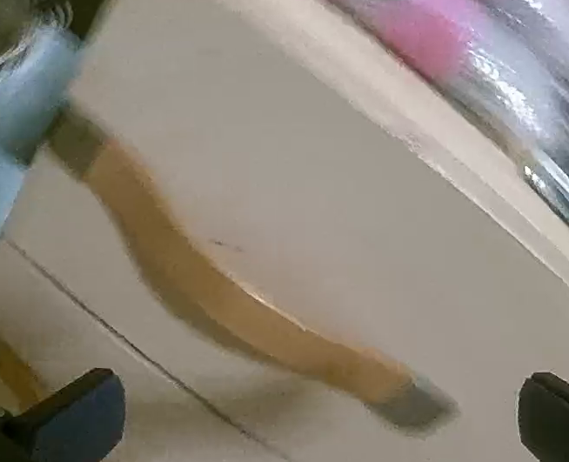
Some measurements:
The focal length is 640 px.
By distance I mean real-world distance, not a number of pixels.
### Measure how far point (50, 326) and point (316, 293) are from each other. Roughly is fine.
138 millimeters

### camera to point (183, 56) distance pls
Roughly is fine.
198 millimeters

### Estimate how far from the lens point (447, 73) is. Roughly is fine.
228 millimeters

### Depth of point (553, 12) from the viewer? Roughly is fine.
225 millimeters

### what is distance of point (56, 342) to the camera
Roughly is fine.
292 millimeters

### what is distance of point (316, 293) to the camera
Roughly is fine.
227 millimeters

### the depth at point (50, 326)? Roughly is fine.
288 millimeters

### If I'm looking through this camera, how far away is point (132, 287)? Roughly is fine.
255 millimeters

